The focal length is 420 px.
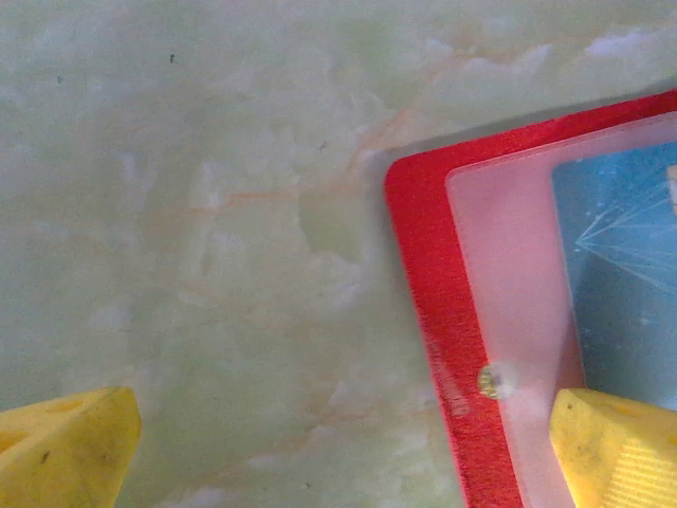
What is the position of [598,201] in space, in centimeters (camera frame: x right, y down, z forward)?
(6.0, -1.2, 9.5)

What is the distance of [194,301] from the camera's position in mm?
100

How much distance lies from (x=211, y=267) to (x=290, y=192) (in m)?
0.03

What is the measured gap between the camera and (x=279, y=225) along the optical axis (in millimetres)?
100

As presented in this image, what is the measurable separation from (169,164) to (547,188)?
9.0cm

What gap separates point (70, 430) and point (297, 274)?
5.3 cm

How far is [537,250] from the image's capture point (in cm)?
9.5

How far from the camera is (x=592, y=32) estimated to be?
0.10 metres

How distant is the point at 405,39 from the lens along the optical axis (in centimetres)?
10.2

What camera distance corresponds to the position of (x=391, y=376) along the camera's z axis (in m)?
0.10

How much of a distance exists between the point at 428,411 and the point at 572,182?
6.3cm

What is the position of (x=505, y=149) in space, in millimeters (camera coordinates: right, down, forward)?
(39, -24, 97)

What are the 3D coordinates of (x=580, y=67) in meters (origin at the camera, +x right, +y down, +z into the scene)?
(0.060, -0.046, 0.102)

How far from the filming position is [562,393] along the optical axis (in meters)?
0.09

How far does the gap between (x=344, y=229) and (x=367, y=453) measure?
0.175ft

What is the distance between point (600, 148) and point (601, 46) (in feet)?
0.09

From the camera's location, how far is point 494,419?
0.10 meters

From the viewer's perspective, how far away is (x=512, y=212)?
9.6 cm
